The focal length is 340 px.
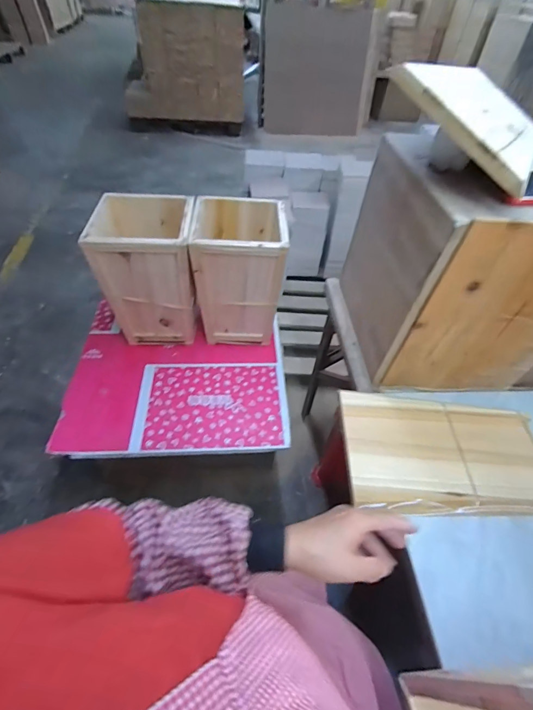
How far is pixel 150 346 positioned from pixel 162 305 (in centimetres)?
19.2

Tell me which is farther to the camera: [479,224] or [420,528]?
[420,528]

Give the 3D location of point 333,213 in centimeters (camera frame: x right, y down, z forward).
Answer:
(33.2, -70.0, 169.4)

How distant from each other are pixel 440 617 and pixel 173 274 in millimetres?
847

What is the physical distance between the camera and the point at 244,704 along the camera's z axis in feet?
0.62

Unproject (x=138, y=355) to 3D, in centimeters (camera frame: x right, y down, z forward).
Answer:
(-41.0, 0.1, 110.3)

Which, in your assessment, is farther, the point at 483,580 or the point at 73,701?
the point at 483,580

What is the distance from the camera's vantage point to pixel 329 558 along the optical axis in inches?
13.72

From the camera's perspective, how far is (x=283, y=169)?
5.552 feet

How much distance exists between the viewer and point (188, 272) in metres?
0.88

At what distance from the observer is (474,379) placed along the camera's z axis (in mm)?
694

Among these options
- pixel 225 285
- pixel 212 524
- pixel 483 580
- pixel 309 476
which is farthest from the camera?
pixel 309 476

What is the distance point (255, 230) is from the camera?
3.409ft

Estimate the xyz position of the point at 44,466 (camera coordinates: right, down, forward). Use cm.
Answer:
(-80.6, 40.4, 124.5)

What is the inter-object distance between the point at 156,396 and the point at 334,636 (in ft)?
2.27

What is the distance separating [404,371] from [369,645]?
0.45 meters

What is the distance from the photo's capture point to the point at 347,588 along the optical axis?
661mm

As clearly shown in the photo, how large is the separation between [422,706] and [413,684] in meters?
0.02

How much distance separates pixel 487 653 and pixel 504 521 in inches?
7.47

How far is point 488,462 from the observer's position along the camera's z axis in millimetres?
591

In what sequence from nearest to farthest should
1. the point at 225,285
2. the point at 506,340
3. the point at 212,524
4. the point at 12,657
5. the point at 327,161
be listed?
the point at 12,657, the point at 212,524, the point at 506,340, the point at 225,285, the point at 327,161

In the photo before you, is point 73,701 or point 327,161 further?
point 327,161

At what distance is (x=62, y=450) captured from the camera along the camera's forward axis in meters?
0.87
